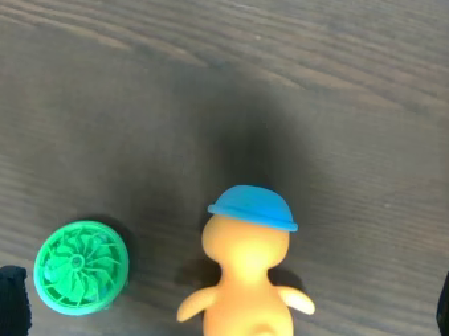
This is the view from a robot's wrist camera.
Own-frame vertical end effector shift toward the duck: Down.
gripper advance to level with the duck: 8.4 cm.
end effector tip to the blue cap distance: 15.3 cm.
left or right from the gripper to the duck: Right.
